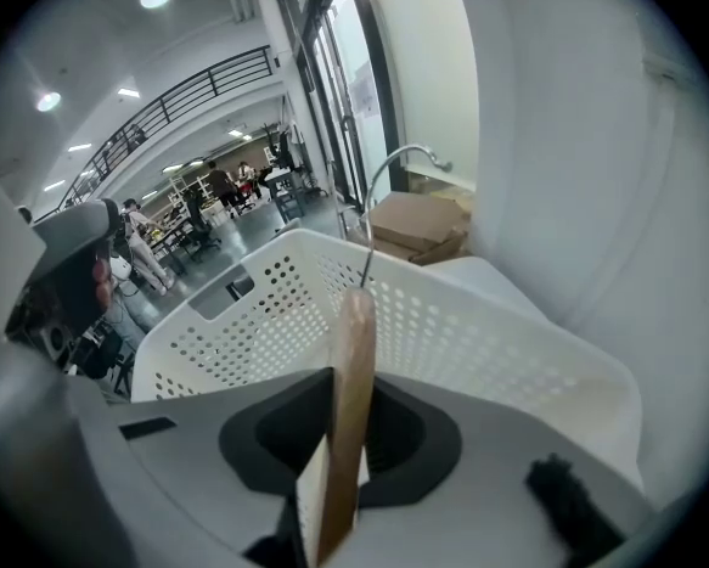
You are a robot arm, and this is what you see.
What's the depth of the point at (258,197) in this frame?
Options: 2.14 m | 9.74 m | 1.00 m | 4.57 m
4.57 m
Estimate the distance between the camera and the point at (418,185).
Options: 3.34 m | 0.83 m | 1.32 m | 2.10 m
1.32 m
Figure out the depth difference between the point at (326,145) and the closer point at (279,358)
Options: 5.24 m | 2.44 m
2.44 m
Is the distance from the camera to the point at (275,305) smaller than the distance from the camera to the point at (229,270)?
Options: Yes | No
No
